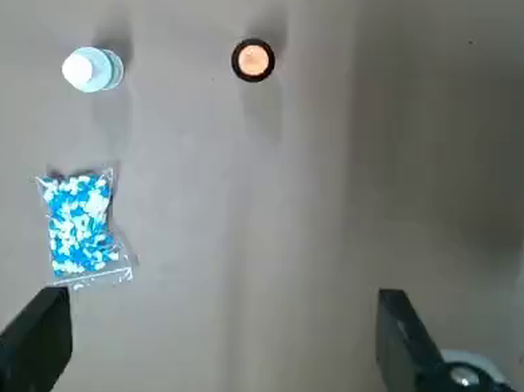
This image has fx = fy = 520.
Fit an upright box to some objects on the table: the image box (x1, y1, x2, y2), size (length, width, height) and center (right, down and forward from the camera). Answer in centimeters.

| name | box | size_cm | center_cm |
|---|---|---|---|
| white bottle | [62, 47, 124, 93] | [4.3, 3.8, 10.0] | [-17.1, -13.0, 52.8] |

